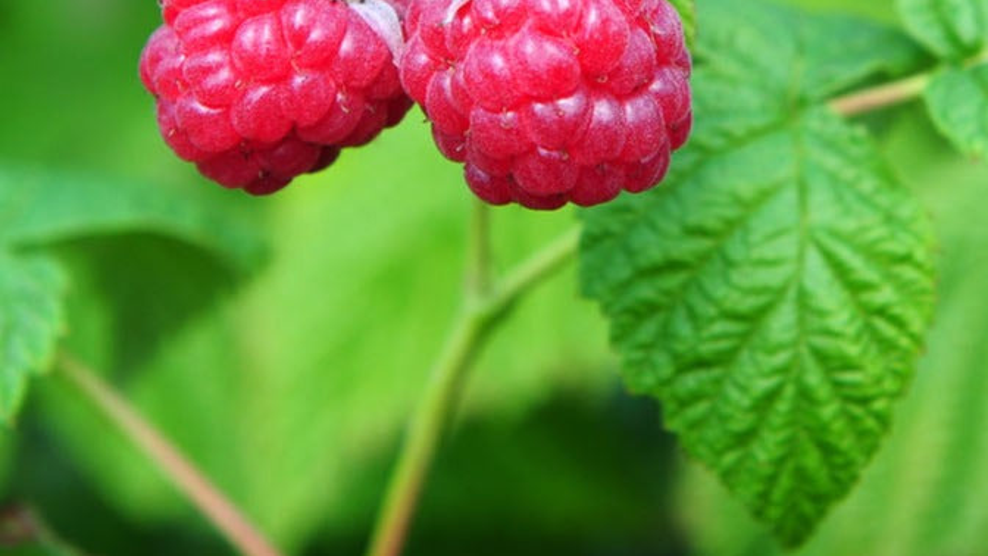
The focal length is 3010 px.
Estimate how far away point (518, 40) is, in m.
0.202
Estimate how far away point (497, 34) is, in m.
0.202
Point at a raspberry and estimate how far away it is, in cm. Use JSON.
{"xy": [268, 49], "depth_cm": 20.7}
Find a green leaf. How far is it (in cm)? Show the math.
Position in the image: (769, 266)
Endpoints: (769, 524), (774, 9)
Size in pixels = sqrt((774 - 769)^2 + (524 - 9)^2) = 515 px
Actual size ≈ 3.9 cm
Depth = focal length * actual size / size in pixels = 3010 * 3.9 / 515 = 22.8 cm
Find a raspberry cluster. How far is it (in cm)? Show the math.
Position in the image: (431, 43)
Endpoints: (150, 38), (687, 75)
Size in pixels = sqrt((687 - 150)^2 + (75 - 38)^2) = 538 px
Actual size ≈ 3.7 cm
Depth = focal length * actual size / size in pixels = 3010 * 3.7 / 538 = 20.7 cm
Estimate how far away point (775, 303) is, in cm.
22.6
